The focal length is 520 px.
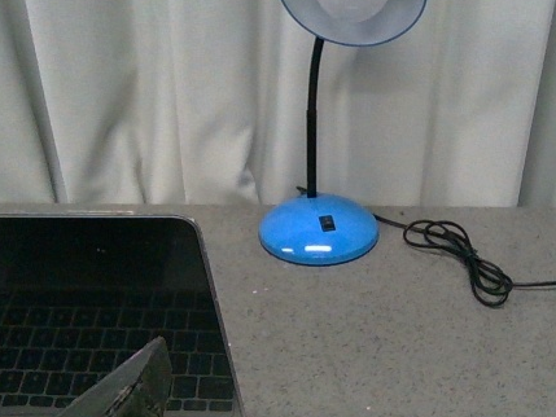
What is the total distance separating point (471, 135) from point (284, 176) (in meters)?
0.240

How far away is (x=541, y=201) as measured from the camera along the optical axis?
0.662m

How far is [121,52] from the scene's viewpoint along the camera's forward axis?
0.640m

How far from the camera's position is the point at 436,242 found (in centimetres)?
58.2

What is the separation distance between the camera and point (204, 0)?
0.557 meters

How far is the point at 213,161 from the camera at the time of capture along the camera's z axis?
2.146 feet

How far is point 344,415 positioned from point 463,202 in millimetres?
383

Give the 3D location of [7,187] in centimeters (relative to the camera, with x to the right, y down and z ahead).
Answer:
(-35.0, -2.7, 70.8)

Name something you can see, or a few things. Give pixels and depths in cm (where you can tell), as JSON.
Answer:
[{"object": "laptop", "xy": [71, 308]}, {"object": "blue desk lamp", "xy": [319, 231], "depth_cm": 56.7}]

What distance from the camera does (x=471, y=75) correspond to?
593 millimetres

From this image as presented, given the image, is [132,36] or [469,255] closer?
[469,255]

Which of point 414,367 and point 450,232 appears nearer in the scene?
point 414,367

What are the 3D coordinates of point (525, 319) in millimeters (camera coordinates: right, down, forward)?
(231, 104, 457)

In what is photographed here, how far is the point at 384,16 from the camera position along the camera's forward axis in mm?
414

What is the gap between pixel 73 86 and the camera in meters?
0.632

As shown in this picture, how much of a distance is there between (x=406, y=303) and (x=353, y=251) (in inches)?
3.64

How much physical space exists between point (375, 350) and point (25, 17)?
0.528 meters

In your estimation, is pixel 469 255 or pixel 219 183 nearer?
pixel 469 255
